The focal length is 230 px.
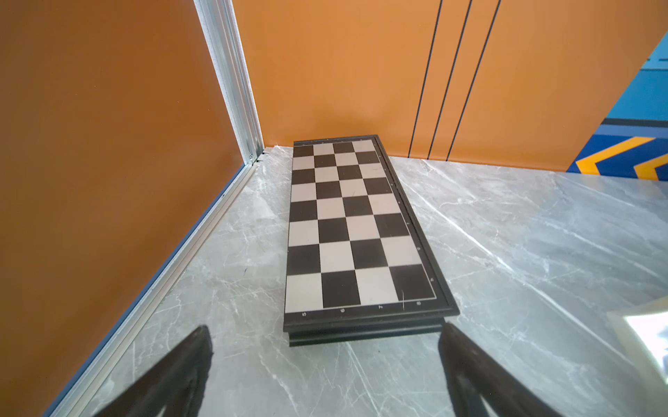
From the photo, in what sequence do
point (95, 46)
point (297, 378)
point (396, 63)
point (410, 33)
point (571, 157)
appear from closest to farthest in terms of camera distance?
point (297, 378) → point (95, 46) → point (410, 33) → point (396, 63) → point (571, 157)

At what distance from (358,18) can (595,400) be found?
479 mm

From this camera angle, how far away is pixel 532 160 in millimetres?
432

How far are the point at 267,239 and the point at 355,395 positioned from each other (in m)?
0.195

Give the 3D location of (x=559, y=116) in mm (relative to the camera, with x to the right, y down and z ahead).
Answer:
(377, -134, 379)

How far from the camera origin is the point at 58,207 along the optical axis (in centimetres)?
21.8

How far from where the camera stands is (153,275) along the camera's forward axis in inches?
12.26

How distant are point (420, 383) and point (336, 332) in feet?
0.269

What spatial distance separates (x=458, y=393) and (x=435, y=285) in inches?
6.14

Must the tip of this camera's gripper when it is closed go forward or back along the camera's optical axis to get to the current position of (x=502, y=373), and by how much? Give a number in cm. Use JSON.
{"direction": "back", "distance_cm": 2.7}

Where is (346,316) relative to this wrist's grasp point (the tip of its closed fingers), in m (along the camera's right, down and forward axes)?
(0.018, 0.044, 0.115)

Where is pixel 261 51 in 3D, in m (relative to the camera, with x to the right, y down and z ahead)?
(-0.117, -0.254, 0.416)

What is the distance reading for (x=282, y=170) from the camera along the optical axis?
0.436 m

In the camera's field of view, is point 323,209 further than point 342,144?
No

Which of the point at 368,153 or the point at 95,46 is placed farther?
the point at 368,153

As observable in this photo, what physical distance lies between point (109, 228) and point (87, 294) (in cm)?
6.5

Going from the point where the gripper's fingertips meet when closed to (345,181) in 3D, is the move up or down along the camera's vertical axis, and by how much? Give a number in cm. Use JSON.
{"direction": "up", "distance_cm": 8.2}

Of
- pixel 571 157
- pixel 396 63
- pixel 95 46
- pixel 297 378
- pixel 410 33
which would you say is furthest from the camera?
pixel 571 157

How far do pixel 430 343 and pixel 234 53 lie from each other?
49.8 cm

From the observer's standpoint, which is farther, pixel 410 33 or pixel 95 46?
pixel 410 33

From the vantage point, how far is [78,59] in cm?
22.5

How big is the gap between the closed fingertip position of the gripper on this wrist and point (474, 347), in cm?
5.3

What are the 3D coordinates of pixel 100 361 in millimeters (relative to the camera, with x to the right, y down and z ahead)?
(-224, 145, 232)

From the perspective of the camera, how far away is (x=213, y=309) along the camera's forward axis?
0.851ft

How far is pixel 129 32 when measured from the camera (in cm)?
26.8

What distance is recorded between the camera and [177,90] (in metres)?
0.337

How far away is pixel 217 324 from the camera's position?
0.248 meters
